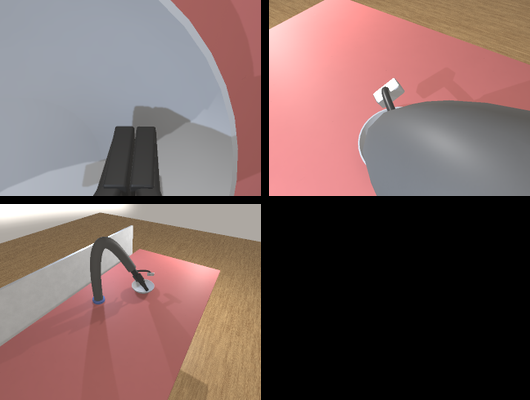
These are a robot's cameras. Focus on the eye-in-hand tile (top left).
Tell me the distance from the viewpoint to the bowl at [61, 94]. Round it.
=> 11 centimetres.
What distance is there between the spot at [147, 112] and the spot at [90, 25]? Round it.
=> 5 centimetres.
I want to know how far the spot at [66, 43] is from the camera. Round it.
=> 10 centimetres.
